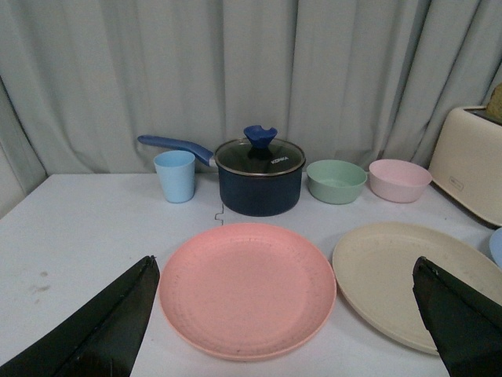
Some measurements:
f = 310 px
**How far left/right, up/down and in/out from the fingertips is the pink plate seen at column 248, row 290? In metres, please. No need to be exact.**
0.01 m to the left / 0.25 m down / 0.22 m forward

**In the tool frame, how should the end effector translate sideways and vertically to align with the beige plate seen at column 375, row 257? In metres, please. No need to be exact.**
0.18 m to the right / 0.25 m down

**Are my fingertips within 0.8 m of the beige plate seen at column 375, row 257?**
yes

